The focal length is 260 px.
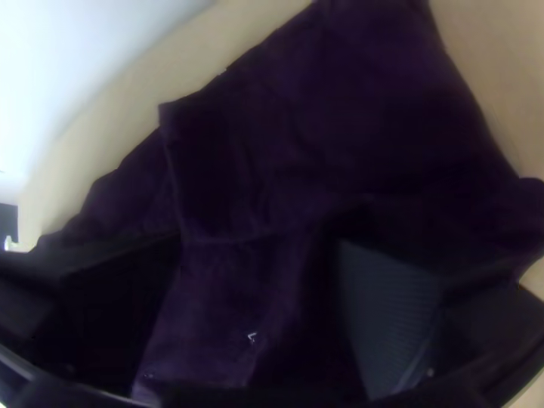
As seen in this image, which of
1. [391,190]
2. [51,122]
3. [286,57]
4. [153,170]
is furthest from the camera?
[51,122]

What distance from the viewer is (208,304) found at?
0.158 metres

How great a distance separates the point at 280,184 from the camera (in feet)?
0.449

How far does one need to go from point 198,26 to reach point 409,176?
0.829ft

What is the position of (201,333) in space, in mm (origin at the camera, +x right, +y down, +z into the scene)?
(-47, 91, 159)

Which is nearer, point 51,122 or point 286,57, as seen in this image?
point 286,57

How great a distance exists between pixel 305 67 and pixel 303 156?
54 mm

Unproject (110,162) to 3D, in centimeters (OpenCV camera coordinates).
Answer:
(-18.1, -4.2, 24.9)

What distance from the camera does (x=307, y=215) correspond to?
13.4 cm

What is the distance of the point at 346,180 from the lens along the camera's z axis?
126 mm

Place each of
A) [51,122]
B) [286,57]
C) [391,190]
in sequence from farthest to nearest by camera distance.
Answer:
1. [51,122]
2. [286,57]
3. [391,190]

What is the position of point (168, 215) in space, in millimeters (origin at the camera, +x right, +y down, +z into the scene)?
(-71, 9, 170)

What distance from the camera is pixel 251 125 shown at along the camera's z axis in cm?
14.5

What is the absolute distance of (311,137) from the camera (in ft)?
0.429

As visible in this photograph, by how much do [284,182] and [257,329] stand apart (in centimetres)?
8.9

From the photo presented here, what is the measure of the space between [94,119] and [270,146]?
299 mm

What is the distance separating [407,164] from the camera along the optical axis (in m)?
0.114

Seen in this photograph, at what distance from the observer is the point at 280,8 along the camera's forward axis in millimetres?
182

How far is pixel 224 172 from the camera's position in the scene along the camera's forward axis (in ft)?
0.488

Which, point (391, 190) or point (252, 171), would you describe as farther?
point (252, 171)

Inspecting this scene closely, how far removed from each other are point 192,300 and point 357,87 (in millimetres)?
167

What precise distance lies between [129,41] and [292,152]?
19.24 inches
